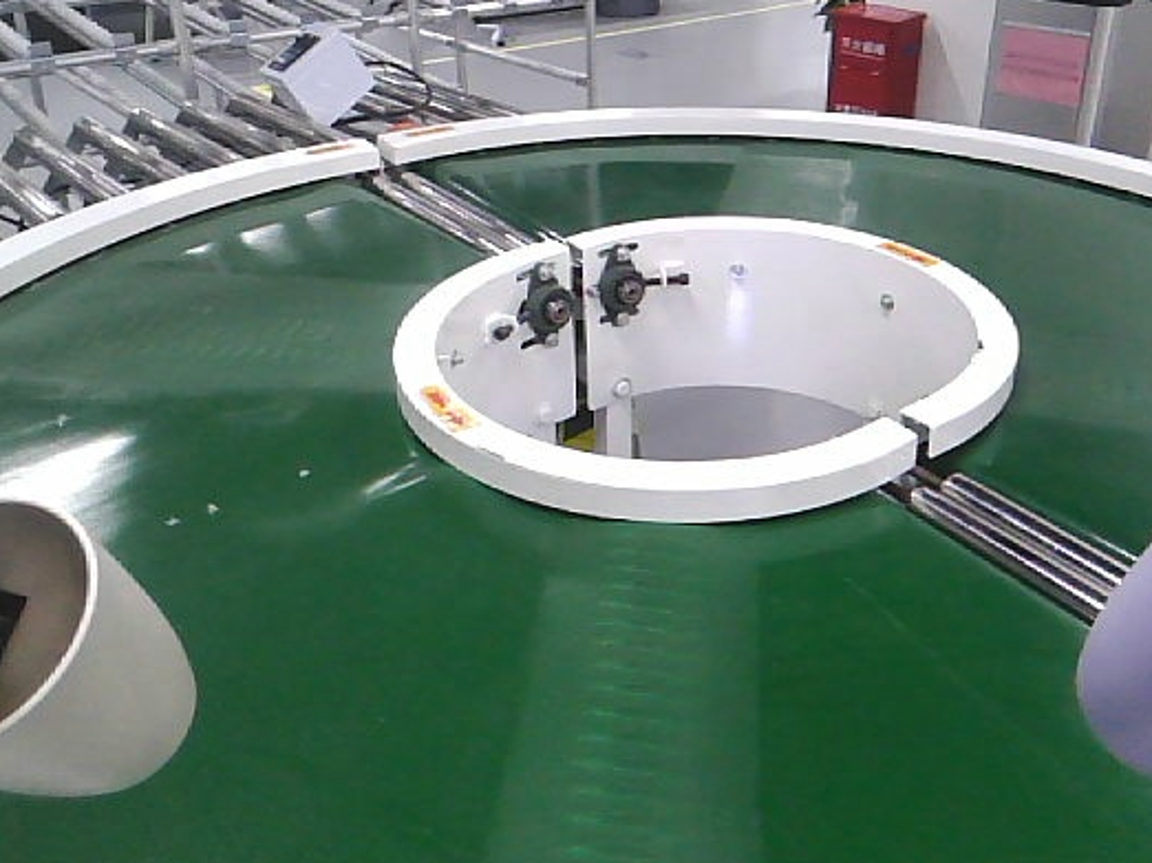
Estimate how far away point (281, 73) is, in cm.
206.3
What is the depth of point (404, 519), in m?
0.876
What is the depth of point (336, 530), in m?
0.872
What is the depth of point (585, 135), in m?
1.839
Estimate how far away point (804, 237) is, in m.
1.359
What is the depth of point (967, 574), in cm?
82.6
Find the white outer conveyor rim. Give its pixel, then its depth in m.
(107, 243), 1.389 m
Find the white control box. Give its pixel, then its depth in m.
(329, 71), 2.080 m
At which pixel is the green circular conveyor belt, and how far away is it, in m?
(411, 661), 0.740 m
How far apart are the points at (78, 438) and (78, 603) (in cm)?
69.1
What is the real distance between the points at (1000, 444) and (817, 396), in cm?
44.8
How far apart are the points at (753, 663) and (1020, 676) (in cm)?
17.8
